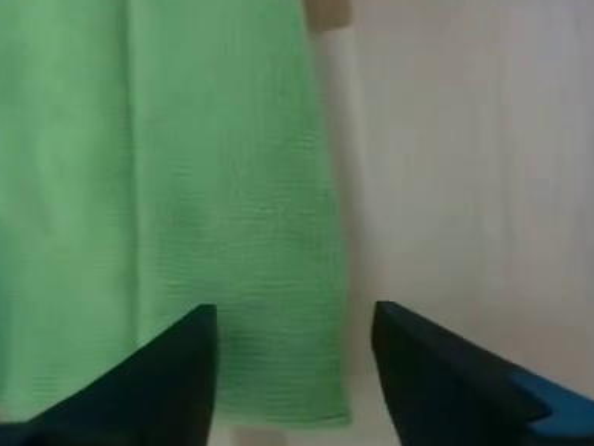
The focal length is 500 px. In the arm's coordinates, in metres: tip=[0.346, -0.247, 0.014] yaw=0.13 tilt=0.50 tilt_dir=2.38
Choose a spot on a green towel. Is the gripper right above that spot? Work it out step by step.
Green towel: pixel (137, 111)
Spot straight below the gripper: (308, 315)
Error right in the picture ~ -0.049 m
Error up in the picture ~ 0.057 m
Picture right, in the arm's axes = (cos(yaw), sin(yaw)) = (cos(0.13), sin(0.13)) = (0.992, 0.130)
Picture up, in the arm's axes = (-sin(yaw), cos(yaw)) = (-0.130, 0.992)
Move = error right * picture right + error up * picture up = -0.049 * (0.992, 0.130) + 0.057 * (-0.130, 0.992) = (-0.056, 0.050) m
Target = tip + move = (0.346, -0.247) + (-0.056, 0.050) = (0.290, -0.197) m
Distance to move = sqrt((-0.056)**2 + 0.050**2) = 0.075 m
Lined up (within 0.02 m)? 0.075 >= 0.02, so no
